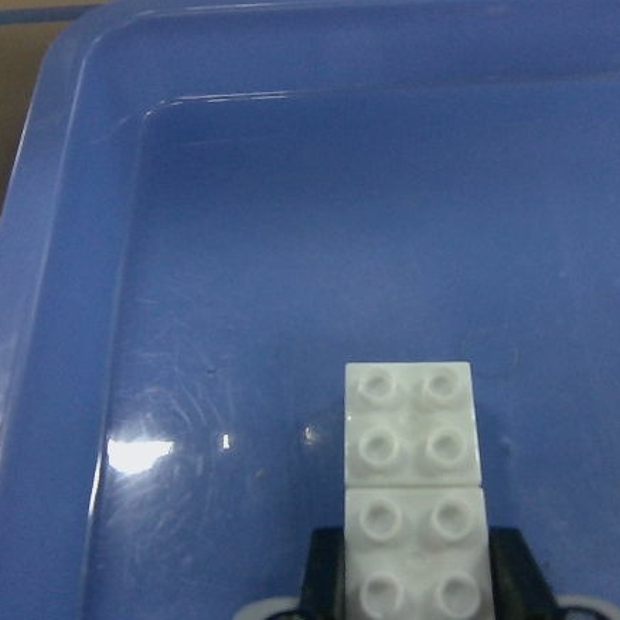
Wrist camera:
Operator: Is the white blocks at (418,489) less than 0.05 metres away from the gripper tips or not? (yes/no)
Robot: yes
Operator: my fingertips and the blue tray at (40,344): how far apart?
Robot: 0.110 metres
